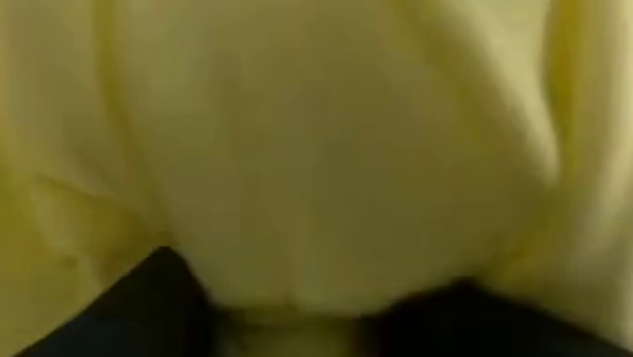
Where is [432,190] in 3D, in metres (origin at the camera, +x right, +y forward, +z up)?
(0.014, 0.080, -0.001)

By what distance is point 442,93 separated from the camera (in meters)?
0.076

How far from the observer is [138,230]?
9.2 cm

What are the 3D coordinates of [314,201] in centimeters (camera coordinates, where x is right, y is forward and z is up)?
(-0.1, 8.1, -0.3)

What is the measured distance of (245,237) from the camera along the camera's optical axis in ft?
0.271

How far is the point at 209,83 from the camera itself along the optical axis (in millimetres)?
78

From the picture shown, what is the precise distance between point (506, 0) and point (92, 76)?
0.184 feet

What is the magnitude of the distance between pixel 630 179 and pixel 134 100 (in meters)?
0.065

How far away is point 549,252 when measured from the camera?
8.0cm

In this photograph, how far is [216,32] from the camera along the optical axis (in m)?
0.077

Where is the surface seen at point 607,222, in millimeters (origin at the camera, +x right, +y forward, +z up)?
(35, 79, -5)

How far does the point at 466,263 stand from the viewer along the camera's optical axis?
8.3cm

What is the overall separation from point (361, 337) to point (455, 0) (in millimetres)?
49

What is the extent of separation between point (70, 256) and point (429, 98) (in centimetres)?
6.1

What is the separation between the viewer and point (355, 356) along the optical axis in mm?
91

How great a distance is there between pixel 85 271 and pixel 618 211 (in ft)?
0.251

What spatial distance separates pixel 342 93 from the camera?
3.03 inches

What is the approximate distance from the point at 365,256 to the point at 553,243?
23mm
